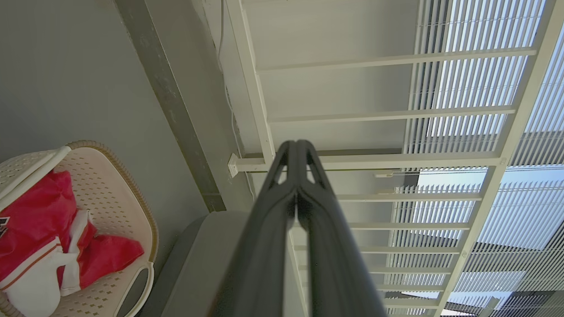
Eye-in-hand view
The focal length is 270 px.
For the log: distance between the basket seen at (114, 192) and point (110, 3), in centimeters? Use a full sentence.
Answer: Measured in 3D, the distance from the basket seen at (114, 192) to point (110, 3) is 42.9cm.
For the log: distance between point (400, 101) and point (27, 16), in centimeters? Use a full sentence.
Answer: Measured in 3D, the distance from point (400, 101) to point (27, 16) is 110.5cm.
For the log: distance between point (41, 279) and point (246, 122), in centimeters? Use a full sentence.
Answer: Measured in 3D, the distance from point (41, 279) to point (246, 122) is 88.5cm.
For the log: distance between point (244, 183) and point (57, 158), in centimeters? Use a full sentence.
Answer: Measured in 3D, the distance from point (244, 183) to point (57, 158) is 94.4cm.
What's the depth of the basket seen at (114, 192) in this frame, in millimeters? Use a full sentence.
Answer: The estimated depth of the basket seen at (114, 192) from the camera is 484mm.
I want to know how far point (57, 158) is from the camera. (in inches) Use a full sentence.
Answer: Point (57, 158) is at a depth of 13.1in.
